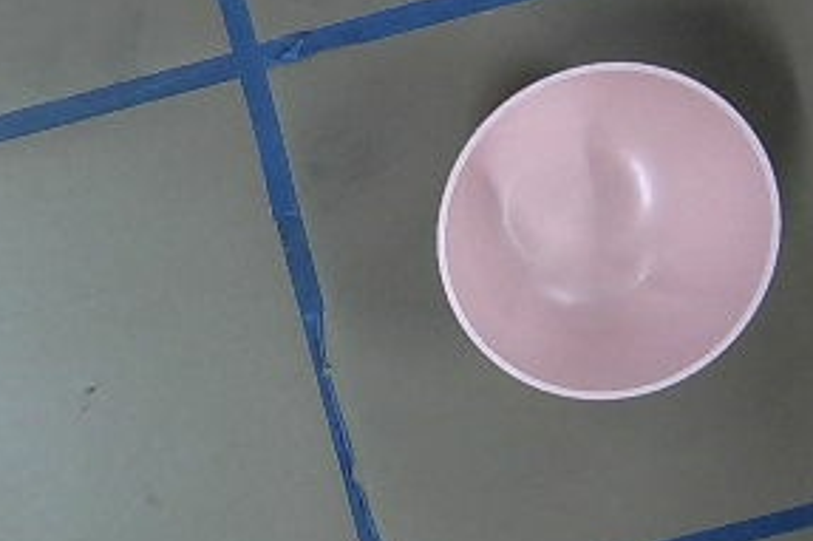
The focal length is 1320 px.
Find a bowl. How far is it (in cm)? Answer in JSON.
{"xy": [607, 228], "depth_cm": 50.9}
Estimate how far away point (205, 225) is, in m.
0.51
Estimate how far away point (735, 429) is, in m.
0.53
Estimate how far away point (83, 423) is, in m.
0.52
